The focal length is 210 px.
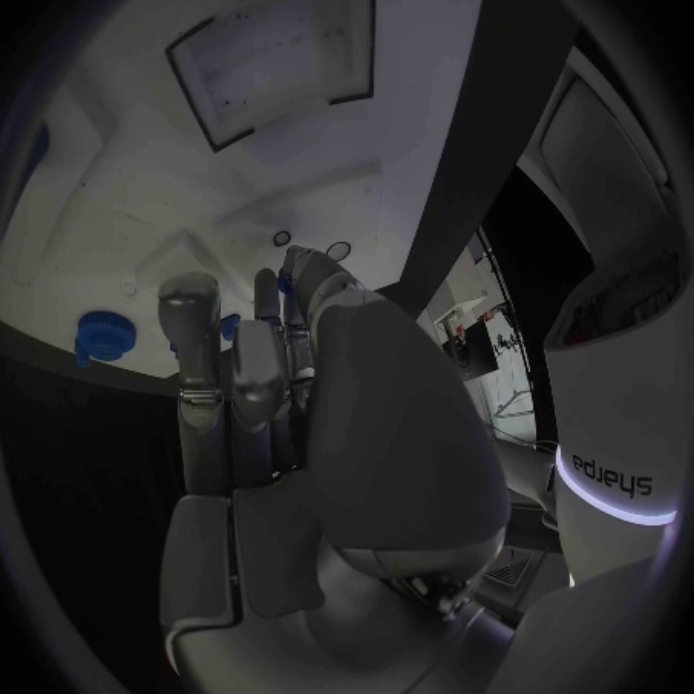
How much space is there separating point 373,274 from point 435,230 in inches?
3.08

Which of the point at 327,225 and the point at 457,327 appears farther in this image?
the point at 457,327

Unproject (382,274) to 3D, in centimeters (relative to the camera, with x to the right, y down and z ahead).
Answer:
(4.1, -6.6, 23.1)

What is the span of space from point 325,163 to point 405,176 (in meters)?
0.06

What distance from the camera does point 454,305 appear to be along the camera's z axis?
1.32 m

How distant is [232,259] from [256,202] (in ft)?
0.14

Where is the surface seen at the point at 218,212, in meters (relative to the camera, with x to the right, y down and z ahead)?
(-0.074, -0.063, 0.095)

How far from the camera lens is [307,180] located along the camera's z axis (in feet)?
0.33

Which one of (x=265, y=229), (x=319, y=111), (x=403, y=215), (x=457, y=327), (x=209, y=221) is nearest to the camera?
(x=319, y=111)

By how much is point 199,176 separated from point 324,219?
81 millimetres

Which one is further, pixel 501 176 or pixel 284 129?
pixel 501 176

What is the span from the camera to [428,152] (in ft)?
0.34

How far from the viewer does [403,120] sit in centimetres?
8.2

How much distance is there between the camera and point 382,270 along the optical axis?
0.726ft

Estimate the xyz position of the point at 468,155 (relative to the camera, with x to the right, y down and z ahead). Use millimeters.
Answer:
(91, -112, 112)

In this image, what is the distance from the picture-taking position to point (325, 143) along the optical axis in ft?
0.28

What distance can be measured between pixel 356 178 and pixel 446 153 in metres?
0.07

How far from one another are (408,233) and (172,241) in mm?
189

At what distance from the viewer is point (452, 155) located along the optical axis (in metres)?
0.11

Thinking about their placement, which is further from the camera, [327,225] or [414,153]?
[327,225]

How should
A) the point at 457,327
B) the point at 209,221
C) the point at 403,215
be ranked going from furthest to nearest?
1. the point at 457,327
2. the point at 403,215
3. the point at 209,221

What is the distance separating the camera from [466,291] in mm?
1398

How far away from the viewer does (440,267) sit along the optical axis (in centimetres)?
27.4
